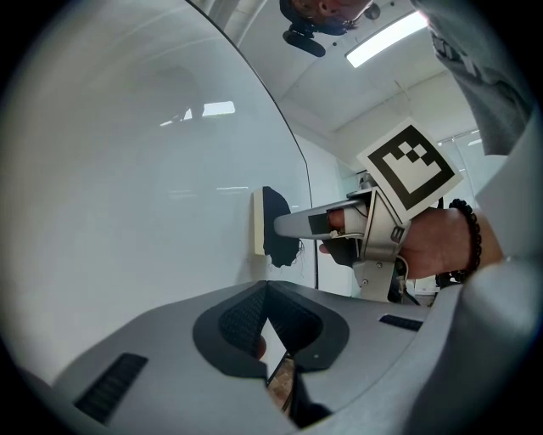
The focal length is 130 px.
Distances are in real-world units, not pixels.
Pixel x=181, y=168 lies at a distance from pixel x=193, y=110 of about 8.6cm.
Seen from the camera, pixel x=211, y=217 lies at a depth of 14.2cm.
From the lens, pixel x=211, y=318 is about 5.1cm away.
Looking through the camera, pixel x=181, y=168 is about 11.1cm away.
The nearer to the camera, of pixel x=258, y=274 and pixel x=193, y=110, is pixel x=193, y=110.
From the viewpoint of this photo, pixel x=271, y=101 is 38.9cm away.
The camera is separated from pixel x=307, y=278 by 61.0cm.
